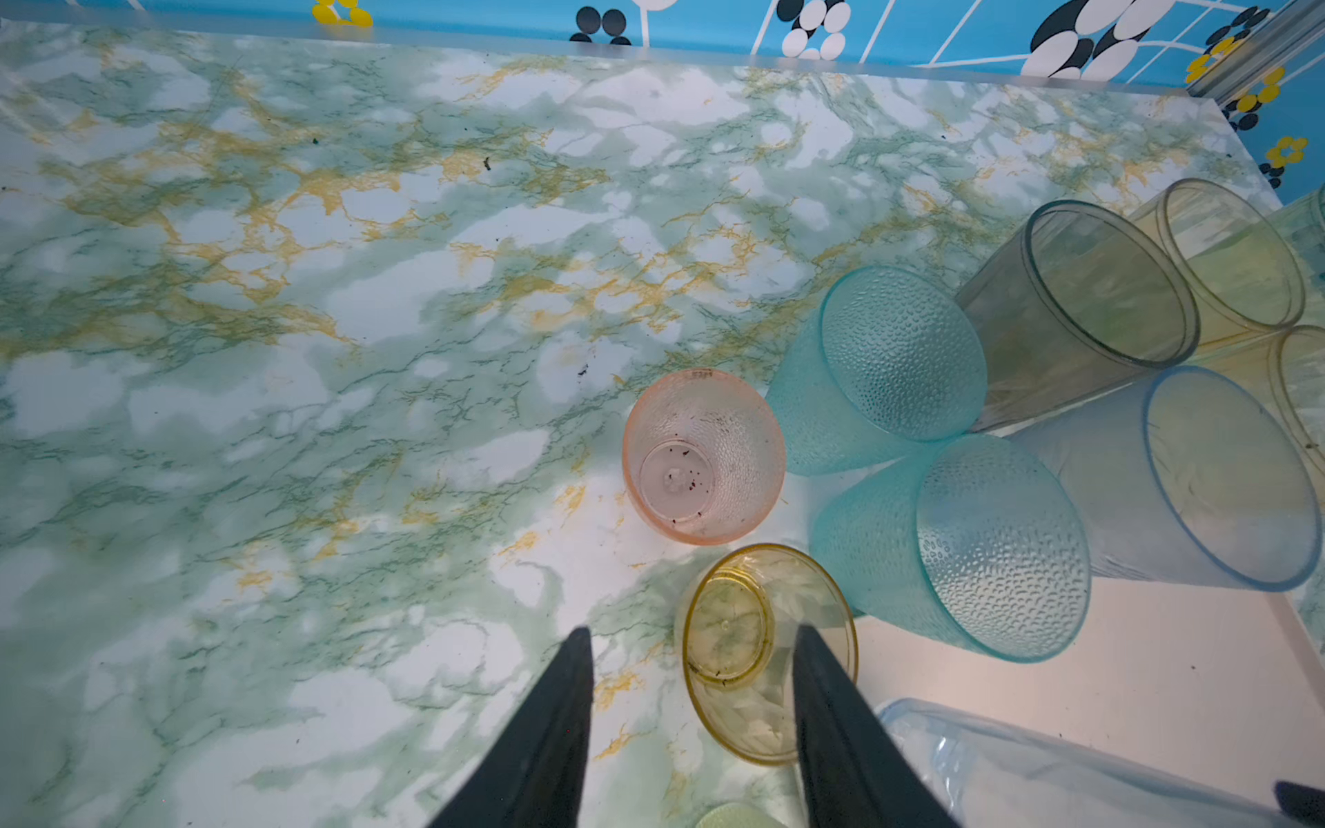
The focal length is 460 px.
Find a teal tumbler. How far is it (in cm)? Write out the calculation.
Location: (880, 383)
Endpoints: (844, 277), (899, 456)
Span in pixels = √((899 - 844)² + (456 - 277)²) = 187 px
True span ≈ 7.6 cm
Distance = focal length × true span / span in pixels = 460 × 7.6 / 187 = 18.7 cm
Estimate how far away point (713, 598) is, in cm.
25.9
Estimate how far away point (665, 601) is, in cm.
25.4
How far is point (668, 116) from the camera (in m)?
0.370
